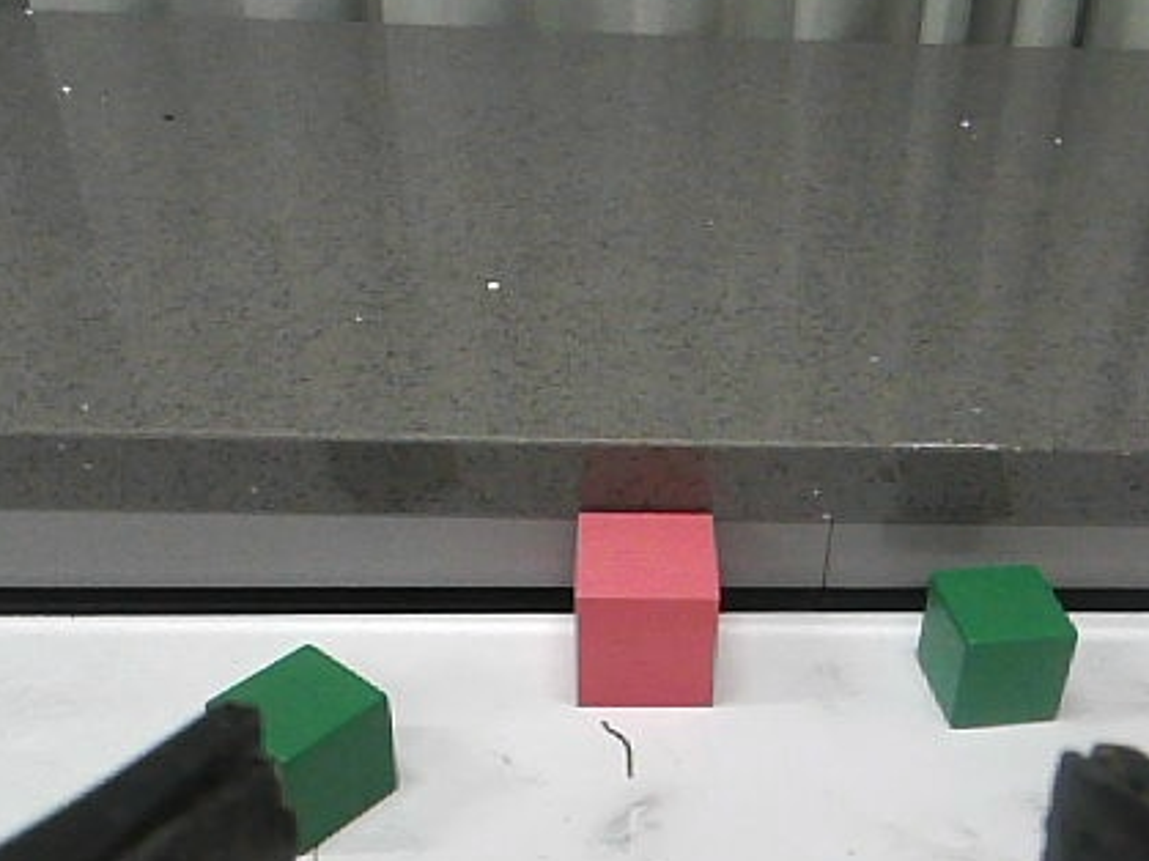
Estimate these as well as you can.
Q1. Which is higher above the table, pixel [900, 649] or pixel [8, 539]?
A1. pixel [8, 539]

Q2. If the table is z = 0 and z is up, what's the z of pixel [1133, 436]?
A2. 0.094 m

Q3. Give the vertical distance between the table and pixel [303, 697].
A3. 0.049 m

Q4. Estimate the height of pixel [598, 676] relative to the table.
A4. 0.018 m

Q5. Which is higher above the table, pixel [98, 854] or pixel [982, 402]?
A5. pixel [98, 854]

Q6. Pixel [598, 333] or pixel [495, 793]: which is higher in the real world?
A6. pixel [598, 333]

